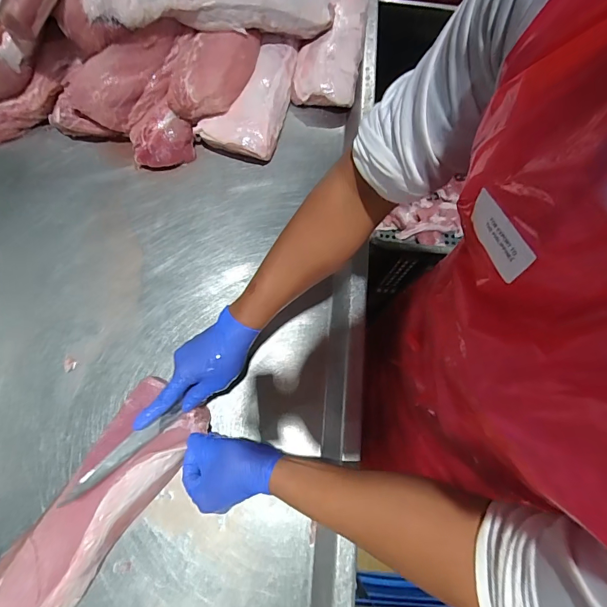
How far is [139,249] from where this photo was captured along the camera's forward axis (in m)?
0.618

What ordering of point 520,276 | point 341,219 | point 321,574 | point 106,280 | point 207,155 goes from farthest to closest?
point 207,155, point 106,280, point 321,574, point 341,219, point 520,276

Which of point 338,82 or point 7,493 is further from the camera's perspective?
point 338,82

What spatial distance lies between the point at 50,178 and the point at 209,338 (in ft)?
1.516

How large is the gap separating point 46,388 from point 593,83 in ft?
2.161

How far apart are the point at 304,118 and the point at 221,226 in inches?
10.98

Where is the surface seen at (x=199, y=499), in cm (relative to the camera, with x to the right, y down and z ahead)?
(-11.9, 22.0, 43.6)

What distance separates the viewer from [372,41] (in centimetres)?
75.4

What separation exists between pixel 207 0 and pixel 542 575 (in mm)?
800

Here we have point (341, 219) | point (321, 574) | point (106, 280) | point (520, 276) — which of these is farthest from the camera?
point (106, 280)

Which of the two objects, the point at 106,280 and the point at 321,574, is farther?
the point at 106,280

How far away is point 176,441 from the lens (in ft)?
1.593

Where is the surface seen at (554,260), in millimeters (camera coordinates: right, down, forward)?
(125, -22, 201)

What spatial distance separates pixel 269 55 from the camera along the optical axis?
2.275 ft

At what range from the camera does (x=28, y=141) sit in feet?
2.138

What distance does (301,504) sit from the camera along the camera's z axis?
15.19 inches

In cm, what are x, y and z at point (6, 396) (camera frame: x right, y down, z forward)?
(-42.8, 13.3, 52.6)

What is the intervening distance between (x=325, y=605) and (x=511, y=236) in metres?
0.481

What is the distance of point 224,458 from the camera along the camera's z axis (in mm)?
430

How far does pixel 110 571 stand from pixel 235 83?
751 mm

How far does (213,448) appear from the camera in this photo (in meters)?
0.438

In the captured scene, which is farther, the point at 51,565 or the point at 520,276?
the point at 51,565

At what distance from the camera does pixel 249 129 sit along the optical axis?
64.6 centimetres
